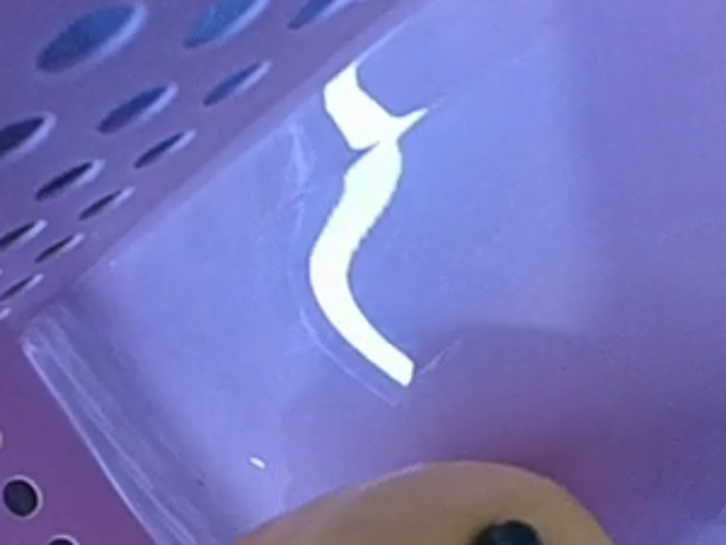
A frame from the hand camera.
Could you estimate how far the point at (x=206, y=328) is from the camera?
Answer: ~13.3cm
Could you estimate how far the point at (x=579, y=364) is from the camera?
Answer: ~10.3cm
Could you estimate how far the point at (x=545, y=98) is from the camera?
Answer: ~9.1cm
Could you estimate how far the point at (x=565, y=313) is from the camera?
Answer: ~10.1cm
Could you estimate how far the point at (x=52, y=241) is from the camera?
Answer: ~10.8cm
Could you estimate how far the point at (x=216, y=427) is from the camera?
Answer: ~14.2cm
